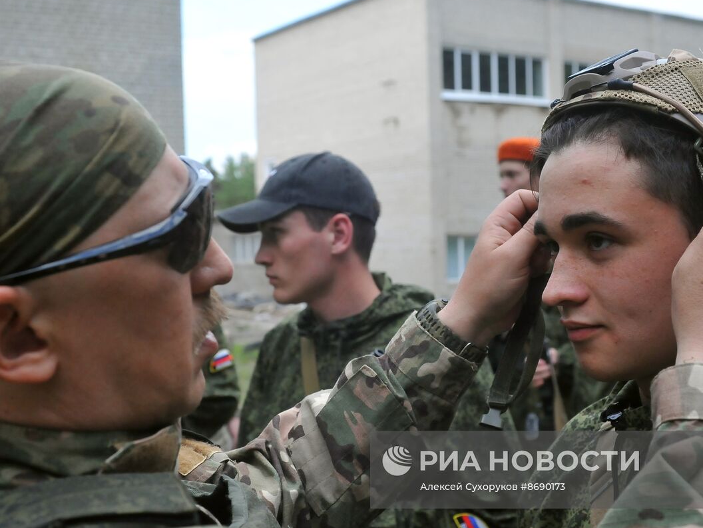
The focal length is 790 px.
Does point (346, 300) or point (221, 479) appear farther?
point (346, 300)

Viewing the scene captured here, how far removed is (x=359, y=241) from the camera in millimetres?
4274

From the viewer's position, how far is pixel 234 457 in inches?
83.2

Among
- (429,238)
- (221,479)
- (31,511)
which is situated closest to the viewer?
(31,511)

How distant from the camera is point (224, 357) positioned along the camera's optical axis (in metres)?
4.55

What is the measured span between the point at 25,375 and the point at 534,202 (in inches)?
57.5

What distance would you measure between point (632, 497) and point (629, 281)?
514mm

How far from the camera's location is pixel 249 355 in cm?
1560

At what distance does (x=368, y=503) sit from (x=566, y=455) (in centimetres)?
55

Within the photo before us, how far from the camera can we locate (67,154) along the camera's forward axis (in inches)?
51.0

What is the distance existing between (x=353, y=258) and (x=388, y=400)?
2.17m

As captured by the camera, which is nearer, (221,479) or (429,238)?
(221,479)

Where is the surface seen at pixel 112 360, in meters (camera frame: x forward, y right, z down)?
(1.39, -0.42, 0.17)

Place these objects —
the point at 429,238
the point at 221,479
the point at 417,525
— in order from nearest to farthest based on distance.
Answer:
the point at 221,479 → the point at 417,525 → the point at 429,238

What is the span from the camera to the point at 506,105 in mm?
23205

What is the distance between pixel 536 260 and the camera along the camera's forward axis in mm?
2157

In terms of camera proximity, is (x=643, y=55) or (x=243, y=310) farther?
(x=243, y=310)

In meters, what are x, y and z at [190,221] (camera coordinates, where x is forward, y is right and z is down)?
(1.45, -0.29, -0.08)

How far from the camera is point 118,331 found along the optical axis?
1390 millimetres

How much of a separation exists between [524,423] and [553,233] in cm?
354

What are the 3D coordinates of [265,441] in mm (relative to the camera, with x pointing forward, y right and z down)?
(2166, -236, 486)

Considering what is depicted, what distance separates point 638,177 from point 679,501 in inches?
28.5

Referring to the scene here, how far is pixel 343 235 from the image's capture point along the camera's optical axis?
165 inches
